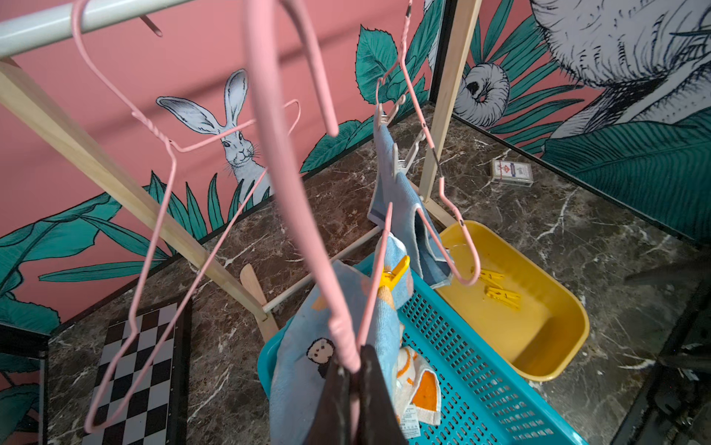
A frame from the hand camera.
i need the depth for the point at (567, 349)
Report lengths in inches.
~14.2 in.

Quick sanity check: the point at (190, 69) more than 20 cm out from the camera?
Yes.

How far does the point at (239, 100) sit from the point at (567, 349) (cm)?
~69.1 cm.

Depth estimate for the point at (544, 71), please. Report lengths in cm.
~60.8 cm.

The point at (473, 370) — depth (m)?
~0.351 m.

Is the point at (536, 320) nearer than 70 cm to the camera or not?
Yes.

